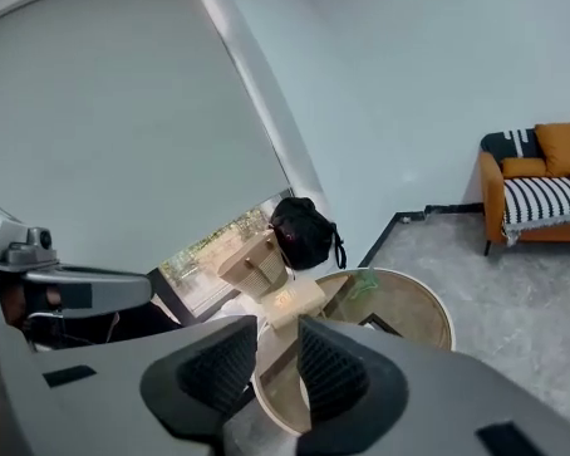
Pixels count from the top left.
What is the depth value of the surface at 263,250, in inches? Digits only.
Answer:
36.5
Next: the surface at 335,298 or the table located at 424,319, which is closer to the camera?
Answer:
table located at 424,319
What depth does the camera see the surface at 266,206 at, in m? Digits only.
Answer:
1.426
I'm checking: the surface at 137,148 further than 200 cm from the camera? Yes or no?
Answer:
No
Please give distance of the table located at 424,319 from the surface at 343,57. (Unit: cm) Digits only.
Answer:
195.6
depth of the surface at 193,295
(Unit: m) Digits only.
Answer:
1.047
